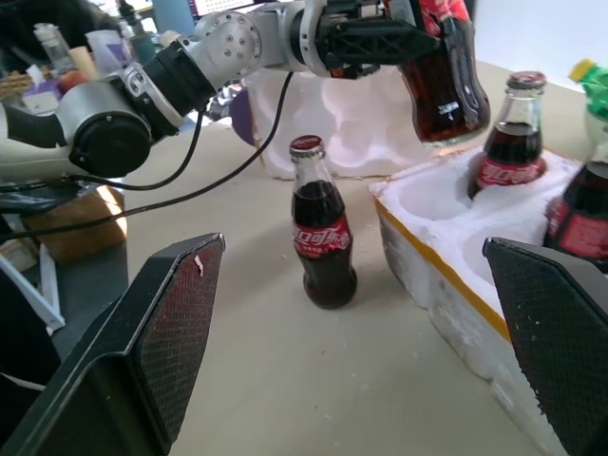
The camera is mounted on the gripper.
**Does the gap between the lens and the point at (x=344, y=268) exceed 20 cm? Reply YES or NO.**
YES

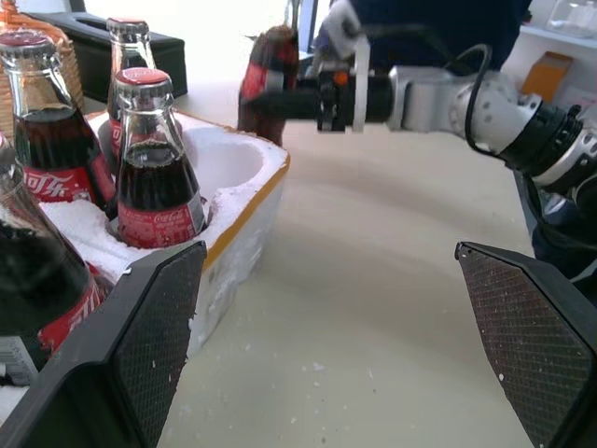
**Does the gap between the lens and the point at (x=328, y=374) exceed 15 cm? Reply YES or NO.**
YES

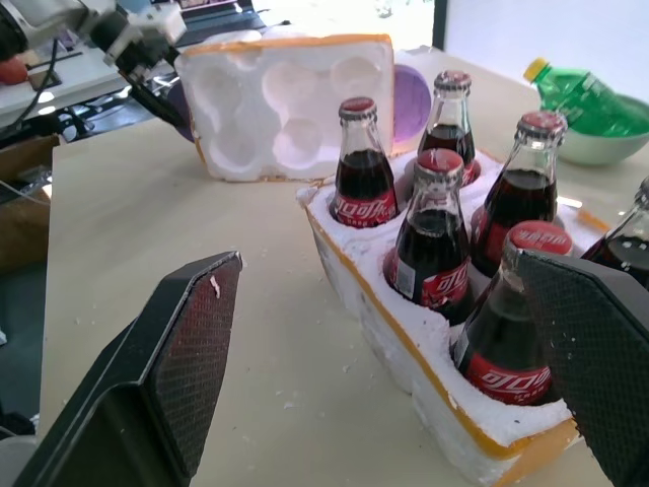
**Does the gap between the lens and the point at (x=218, y=131) exceed 90 cm? Reply YES or NO.**
NO

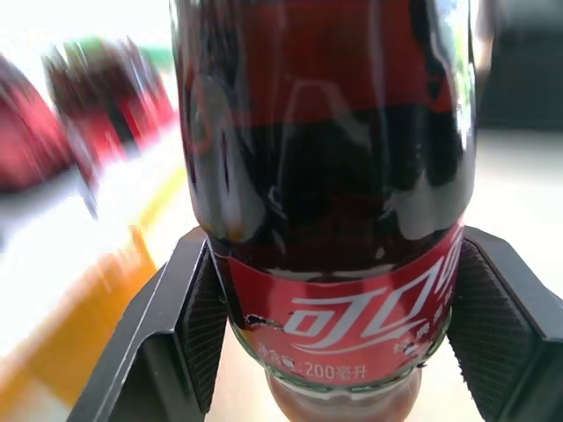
**Does the gap between the lens and the point at (x=189, y=281) exceed 20 cm? Reply YES or NO.**
NO

